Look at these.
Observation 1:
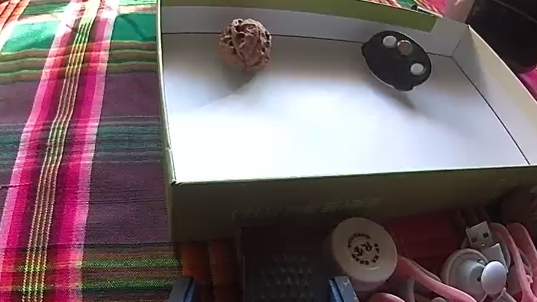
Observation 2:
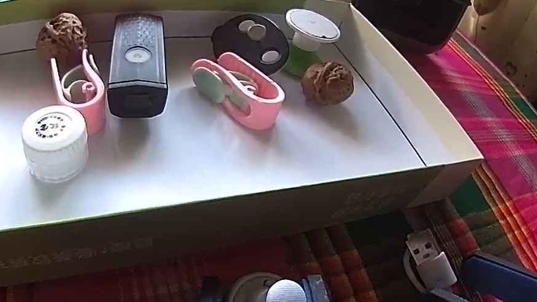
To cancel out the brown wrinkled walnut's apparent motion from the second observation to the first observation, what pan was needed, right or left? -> left
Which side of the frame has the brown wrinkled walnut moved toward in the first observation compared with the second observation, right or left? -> left
